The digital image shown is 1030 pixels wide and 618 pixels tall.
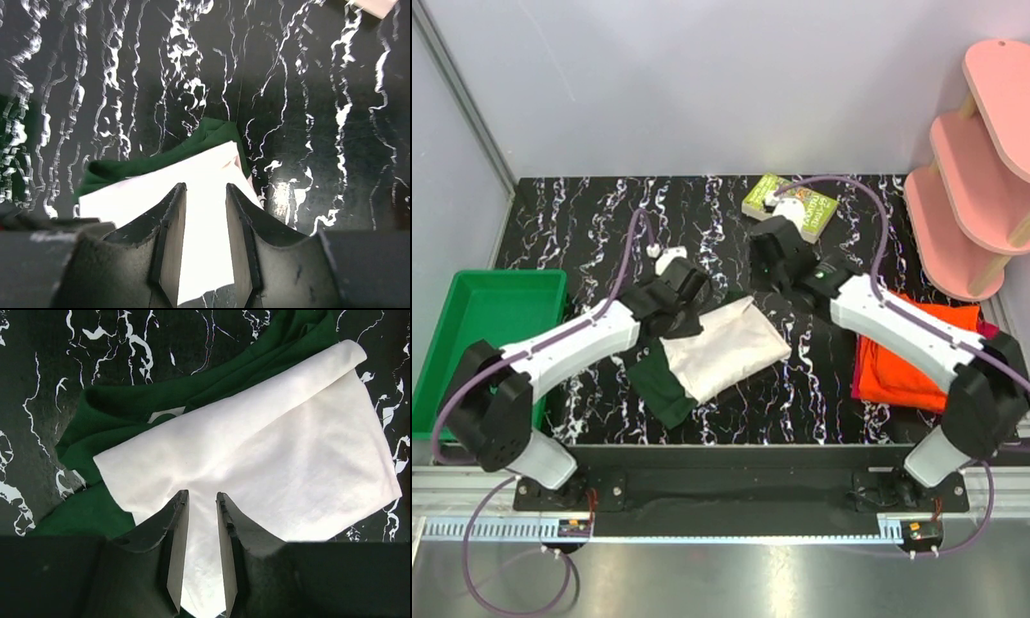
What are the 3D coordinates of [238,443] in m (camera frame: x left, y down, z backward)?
(-0.024, -0.017, -0.184)

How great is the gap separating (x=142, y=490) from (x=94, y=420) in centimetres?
6.8

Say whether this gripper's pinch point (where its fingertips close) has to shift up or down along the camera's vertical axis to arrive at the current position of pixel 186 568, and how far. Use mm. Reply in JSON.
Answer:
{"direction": "down", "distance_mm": 64}

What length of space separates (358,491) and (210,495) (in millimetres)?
127

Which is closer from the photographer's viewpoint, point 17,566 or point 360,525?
point 17,566

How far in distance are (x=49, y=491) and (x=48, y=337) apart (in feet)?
0.410

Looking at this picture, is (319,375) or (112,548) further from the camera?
(319,375)

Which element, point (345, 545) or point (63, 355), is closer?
point (345, 545)

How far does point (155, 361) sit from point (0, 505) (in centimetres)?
18.2

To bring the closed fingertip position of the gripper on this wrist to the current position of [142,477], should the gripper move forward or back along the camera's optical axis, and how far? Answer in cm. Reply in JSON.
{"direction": "forward", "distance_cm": 2.7}

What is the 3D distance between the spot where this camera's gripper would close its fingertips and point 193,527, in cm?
6.4

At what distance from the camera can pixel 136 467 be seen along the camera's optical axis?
0.175 m

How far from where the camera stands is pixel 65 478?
217mm

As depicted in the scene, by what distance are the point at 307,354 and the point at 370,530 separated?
0.715 ft

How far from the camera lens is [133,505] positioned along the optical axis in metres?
0.181

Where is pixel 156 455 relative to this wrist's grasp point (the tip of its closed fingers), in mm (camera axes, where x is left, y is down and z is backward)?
(33, -27, -26)

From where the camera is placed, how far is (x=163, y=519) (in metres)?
0.099

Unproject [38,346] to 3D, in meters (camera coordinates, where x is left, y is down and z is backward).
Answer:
(0.128, -0.091, -0.188)

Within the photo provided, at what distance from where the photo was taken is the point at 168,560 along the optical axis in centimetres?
7.3

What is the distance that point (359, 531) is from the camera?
287mm

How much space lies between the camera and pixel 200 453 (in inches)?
6.99

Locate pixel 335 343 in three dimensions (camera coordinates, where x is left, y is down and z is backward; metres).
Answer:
(-0.106, -0.101, -0.203)

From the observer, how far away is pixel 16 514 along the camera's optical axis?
0.218 meters

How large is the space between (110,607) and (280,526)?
0.188 meters

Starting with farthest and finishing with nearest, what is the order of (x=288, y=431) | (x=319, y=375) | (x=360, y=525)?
(x=360, y=525) → (x=288, y=431) → (x=319, y=375)

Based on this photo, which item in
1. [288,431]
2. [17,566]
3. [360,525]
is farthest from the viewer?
[360,525]

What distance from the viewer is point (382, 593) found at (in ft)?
0.100
